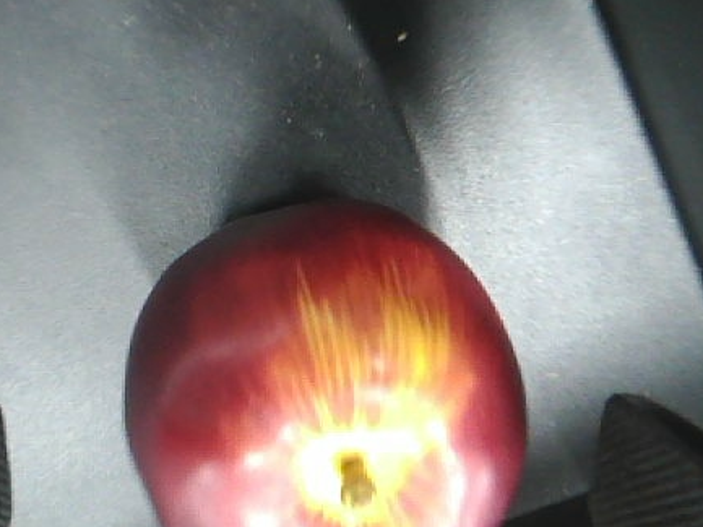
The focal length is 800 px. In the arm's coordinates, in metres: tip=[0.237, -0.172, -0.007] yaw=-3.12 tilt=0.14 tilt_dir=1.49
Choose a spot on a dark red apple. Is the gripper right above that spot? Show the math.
Dark red apple: pixel (328, 407)
Spot straight below the gripper: (305, 448)
Offset right in the image: about 0.003 m
Offset up in the image: about 0.007 m
Image right, in the arm's axes = (cos(yaw), sin(yaw)) = (cos(-3.12), sin(-3.12)) = (-1.000, -0.022)
Image up, in the arm's axes = (-sin(yaw), cos(yaw)) = (0.022, -1.000)
Move = offset right * image right + offset up * image up = 0.003 * (-1.000, -0.022) + 0.007 * (0.022, -1.000) = (-0.003, -0.007) m
Goal = tip + move = (0.237, -0.172) + (-0.003, -0.007) = (0.234, -0.179) m
Length of the move = sqrt((-0.003)^2 + (-0.007)^2) = 0.008 m
Lined up (within 0.02 m)? 0.008 < 0.02, so yes
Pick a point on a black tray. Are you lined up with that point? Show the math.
Black tray: pixel (25, 140)
Spot straight below the gripper: (305, 448)
Offset right in the image: about -0.063 m
Offset up in the image: about 0.020 m
Image right, in the arm's axes = (cos(yaw), sin(yaw)) = (cos(-3.12), sin(-3.12)) = (-1.000, -0.022)
Image up, in the arm's axes = (-sin(yaw), cos(yaw)) = (0.022, -1.000)
Move = offset right * image right + offset up * image up = -0.063 * (-1.000, -0.022) + 0.020 * (0.022, -1.000) = (0.063, -0.019) m
Goal = tip + move = (0.237, -0.172) + (0.063, -0.019) = (0.300, -0.191) m
Length of the move = sqrt(0.063^2 + (-0.019)^2) = 0.066 m
Lined up (within 0.02 m)? 0.066 >= 0.02, so no
